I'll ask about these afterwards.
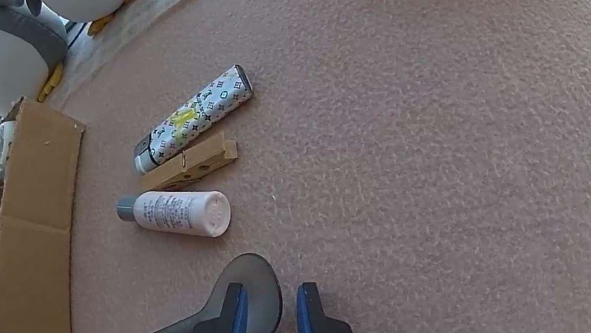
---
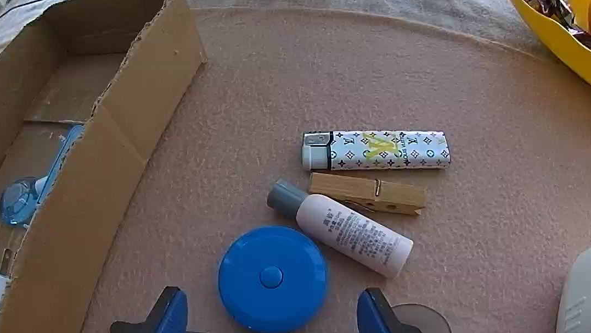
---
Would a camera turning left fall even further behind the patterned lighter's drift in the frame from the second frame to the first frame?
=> no
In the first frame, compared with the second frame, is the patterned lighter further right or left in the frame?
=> left
